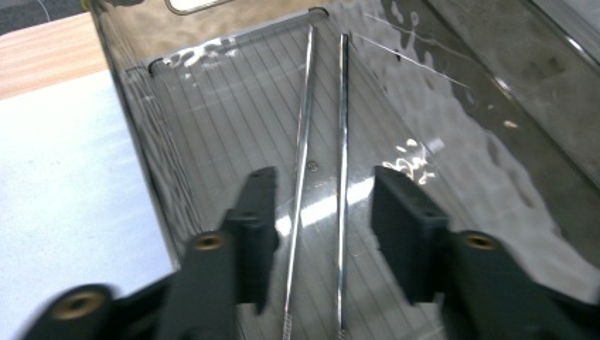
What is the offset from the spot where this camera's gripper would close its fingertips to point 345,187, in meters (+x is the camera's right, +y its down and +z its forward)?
(0.019, 0.003, 0.077)

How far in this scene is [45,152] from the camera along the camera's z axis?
196 millimetres

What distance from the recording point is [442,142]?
0.203 m

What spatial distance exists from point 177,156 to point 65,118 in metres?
0.085

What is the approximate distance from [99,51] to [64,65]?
0.028 meters

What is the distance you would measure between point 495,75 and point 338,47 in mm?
109

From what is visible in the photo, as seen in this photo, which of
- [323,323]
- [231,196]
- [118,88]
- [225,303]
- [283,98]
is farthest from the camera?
[283,98]

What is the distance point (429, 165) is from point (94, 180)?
212 millimetres

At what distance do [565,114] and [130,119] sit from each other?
0.210m

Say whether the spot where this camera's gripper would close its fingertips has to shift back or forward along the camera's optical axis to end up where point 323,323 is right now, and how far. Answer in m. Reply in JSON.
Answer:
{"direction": "forward", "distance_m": 0.049}

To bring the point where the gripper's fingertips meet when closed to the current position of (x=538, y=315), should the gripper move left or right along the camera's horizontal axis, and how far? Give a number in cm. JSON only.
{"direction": "right", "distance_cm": 2.9}

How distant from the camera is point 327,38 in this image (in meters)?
0.241

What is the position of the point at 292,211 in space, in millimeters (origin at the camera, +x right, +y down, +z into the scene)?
(-5, 25, 185)

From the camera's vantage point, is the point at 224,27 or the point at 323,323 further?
the point at 224,27

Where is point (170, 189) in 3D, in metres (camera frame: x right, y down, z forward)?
(-0.058, 0.008, 0.136)

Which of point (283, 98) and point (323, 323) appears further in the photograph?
point (283, 98)

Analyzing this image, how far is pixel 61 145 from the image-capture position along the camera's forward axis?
7.80 inches

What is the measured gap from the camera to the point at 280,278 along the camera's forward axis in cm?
17.1

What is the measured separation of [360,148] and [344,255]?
0.071 meters

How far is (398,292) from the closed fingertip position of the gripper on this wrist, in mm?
92

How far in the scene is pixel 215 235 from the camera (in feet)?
0.239

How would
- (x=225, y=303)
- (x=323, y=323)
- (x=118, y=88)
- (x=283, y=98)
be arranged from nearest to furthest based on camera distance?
(x=225, y=303)
(x=118, y=88)
(x=323, y=323)
(x=283, y=98)

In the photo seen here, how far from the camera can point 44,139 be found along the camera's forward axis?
0.200 m

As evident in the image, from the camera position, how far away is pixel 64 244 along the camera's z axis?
17.2 cm

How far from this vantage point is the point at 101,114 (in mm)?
208

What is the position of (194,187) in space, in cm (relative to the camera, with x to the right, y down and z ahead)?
(-6.5, 1.1, 19.0)

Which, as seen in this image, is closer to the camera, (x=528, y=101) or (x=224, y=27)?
(x=528, y=101)
